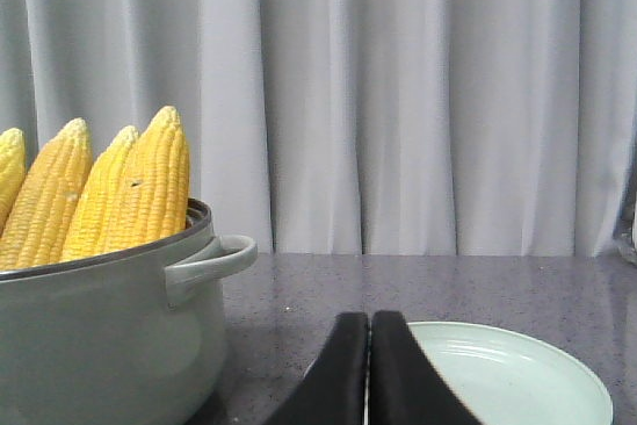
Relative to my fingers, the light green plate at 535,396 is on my right.
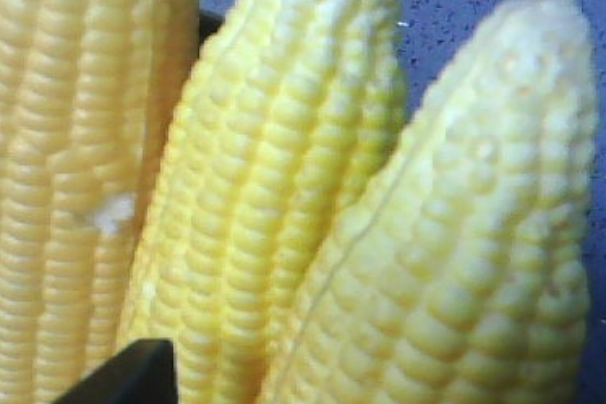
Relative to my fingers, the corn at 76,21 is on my left.
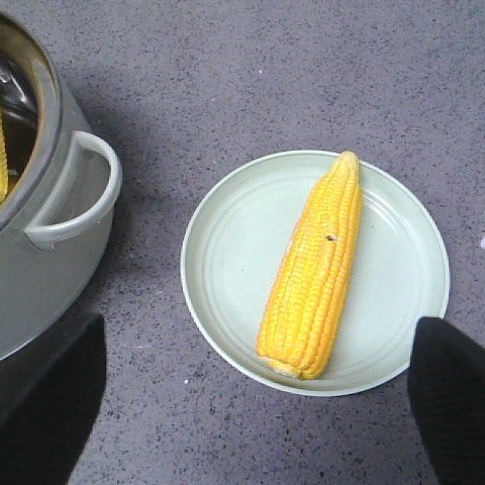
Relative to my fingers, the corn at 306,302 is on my right.
